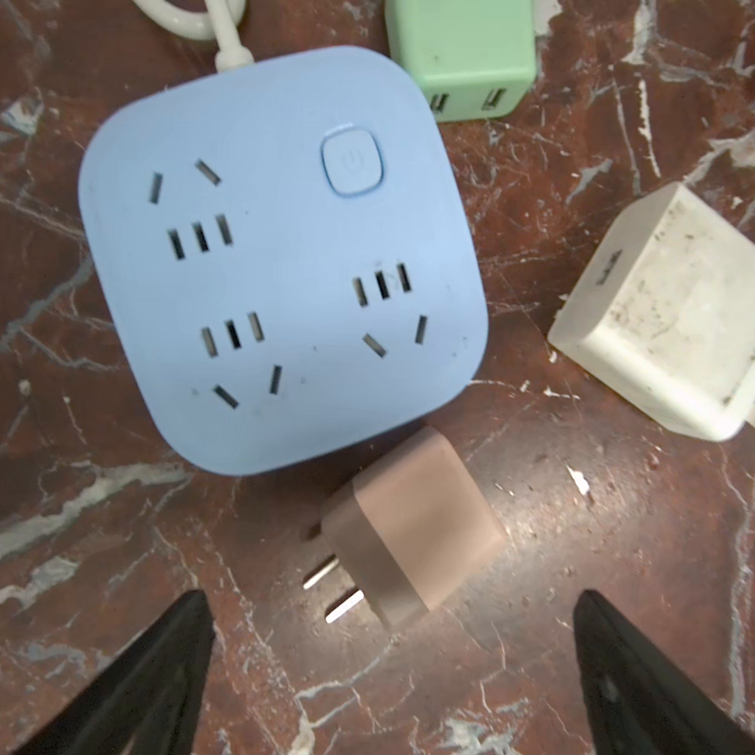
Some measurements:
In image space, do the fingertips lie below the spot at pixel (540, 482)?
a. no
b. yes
b. yes
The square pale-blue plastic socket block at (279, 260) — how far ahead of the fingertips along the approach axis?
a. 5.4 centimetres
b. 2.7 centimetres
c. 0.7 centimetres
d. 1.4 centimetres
a. 5.4 centimetres
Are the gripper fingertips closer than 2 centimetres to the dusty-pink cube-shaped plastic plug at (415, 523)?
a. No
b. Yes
a. No
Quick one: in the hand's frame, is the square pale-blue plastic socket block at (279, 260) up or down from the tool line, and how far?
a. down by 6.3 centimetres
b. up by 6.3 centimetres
b. up by 6.3 centimetres
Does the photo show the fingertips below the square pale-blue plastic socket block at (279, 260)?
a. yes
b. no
a. yes
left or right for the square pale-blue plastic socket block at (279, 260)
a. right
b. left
b. left
